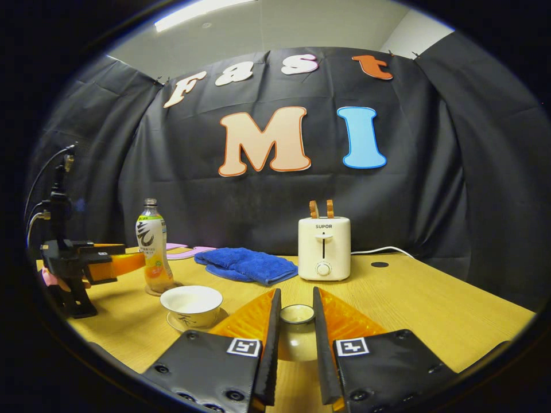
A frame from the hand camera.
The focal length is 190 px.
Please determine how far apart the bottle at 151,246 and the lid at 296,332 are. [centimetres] approx 33.0 centimetres
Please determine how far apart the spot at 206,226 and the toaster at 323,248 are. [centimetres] approx 62.4 centimetres
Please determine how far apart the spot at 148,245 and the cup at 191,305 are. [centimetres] approx 17.3 centimetres
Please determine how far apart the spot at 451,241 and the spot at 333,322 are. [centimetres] approx 81.8 centimetres
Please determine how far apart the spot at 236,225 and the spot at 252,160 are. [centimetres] approx 32.5 centimetres
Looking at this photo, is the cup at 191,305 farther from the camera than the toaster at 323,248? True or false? false
